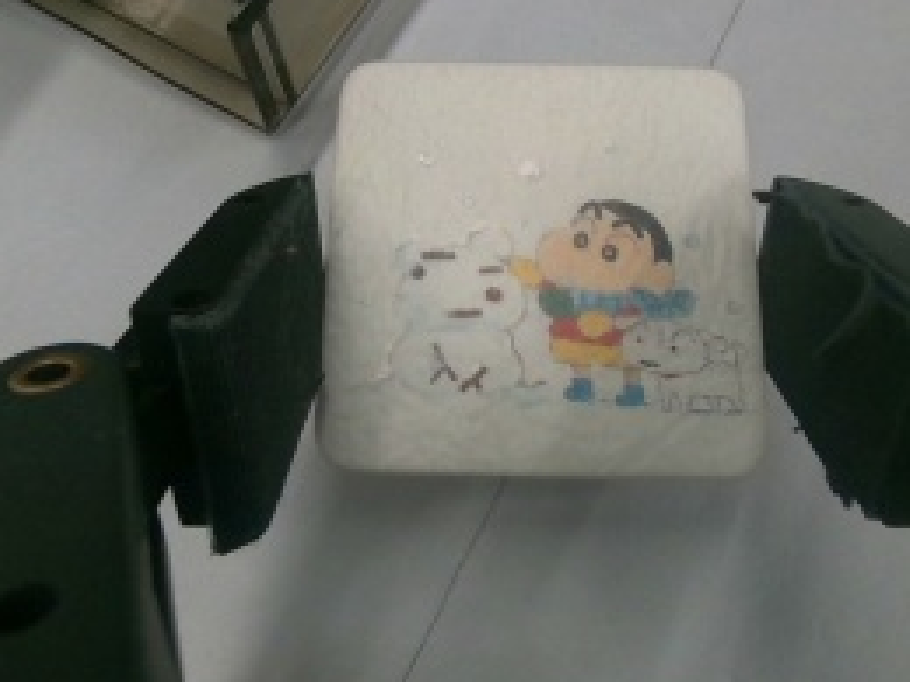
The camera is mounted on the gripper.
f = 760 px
Input: Is the cartoon tile at x=544, y=334 small enough across to fit a 10 cm opening? Return JSON.
Output: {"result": true}
Input: Depth of the cartoon tile at x=544, y=334 from the viewer? (in centimeters) Return JSON.
Output: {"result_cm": 8.9}
